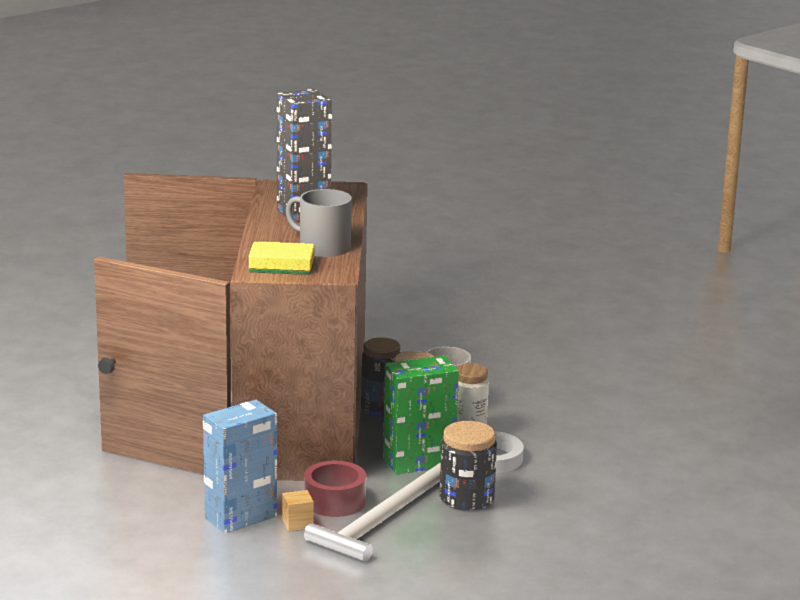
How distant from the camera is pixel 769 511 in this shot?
3.13m

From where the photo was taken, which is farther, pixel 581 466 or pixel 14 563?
pixel 581 466

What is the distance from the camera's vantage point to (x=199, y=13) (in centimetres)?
594.2

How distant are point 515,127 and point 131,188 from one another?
5.438 ft

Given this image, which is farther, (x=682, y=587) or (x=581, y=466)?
(x=581, y=466)

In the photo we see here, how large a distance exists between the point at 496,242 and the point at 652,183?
56.1 cm

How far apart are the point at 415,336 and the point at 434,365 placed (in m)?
0.54

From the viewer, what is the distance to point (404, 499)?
309.9 cm

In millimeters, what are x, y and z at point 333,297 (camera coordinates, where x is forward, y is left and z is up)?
(3062, 104, 4)

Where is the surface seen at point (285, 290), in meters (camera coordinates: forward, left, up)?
(3.058, 0.179, 0.015)

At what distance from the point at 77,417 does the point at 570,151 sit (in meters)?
1.81

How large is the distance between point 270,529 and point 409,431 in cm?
30.1

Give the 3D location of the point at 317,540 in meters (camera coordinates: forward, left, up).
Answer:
(2.986, 0.126, -0.368)

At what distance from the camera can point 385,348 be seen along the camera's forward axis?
3.37 m

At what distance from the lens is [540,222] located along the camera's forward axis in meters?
4.33

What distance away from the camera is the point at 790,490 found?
3.20 m

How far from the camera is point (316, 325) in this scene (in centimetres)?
308.1

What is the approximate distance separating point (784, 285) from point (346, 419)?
1.26 meters

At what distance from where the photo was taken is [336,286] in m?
3.05

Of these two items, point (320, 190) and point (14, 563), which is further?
point (320, 190)

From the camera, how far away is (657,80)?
5.39 metres
